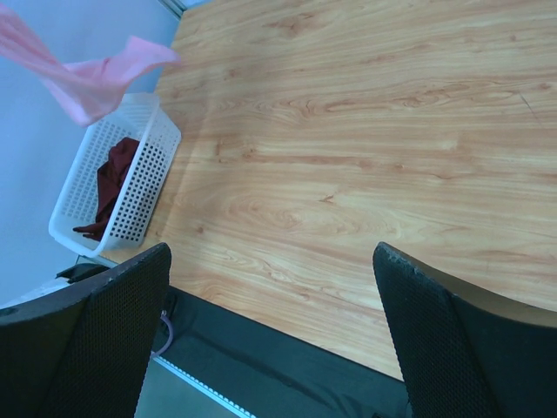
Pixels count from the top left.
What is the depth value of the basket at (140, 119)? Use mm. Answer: 806 mm
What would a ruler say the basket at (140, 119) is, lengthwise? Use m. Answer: 0.346 m
